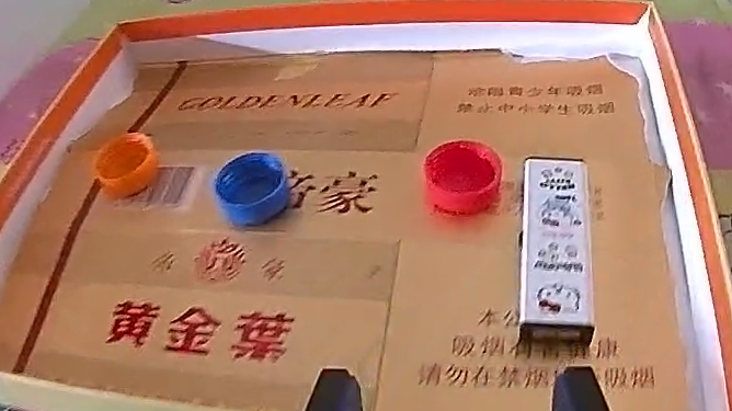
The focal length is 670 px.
The true width of the red cap located at (459, 172) is 3.1 cm.
